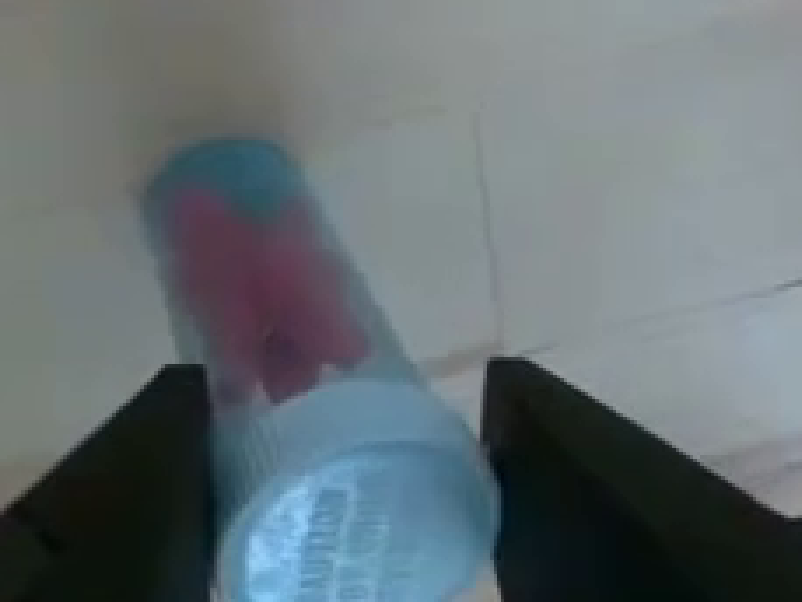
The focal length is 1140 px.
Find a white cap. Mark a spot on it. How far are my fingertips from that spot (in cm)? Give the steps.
Where the fingertips would meet: pixel (340, 419), depth ≈ 11.0 cm
White cap: pixel (351, 470), depth ≈ 9.0 cm
Ahead = object depth − fingertip depth = 9.0 − 11.0 = -2.0 cm
Right of the fingertips ≈ -0.1 cm
Down from the fingertips ≈ 0.1 cm
Total distance = √(ahead² + right² + down²) = √((-2.0)² + (-0.1)² + 0.1²) = 2.0 cm
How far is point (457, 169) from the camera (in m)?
0.152
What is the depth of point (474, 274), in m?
0.161
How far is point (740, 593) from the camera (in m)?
0.063
